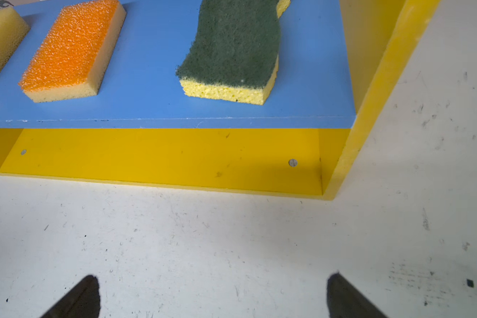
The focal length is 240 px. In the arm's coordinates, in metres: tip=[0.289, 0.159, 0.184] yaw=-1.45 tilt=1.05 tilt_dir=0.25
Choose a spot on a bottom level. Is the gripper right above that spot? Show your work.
Bottom level: pixel (160, 156)
Going straight down, the gripper lands at: (251, 305)
Gap right in the image: about -0.112 m
Gap up in the image: about 0.165 m
Image right, in the arm's axes = (cos(yaw), sin(yaw)) = (cos(-1.45), sin(-1.45)) = (0.121, -0.993)
Image up, in the arm's axes = (-sin(yaw), cos(yaw)) = (0.993, 0.121)
Move = gap right * image right + gap up * image up = -0.112 * (0.121, -0.993) + 0.165 * (0.993, 0.121) = (0.150, 0.131) m
Goal = tip + move = (0.289, 0.159) + (0.150, 0.131) = (0.439, 0.290) m
Distance to move = sqrt(0.150^2 + 0.131^2) = 0.199 m
Lined up (within 0.02 m)? 0.199 >= 0.02, so no
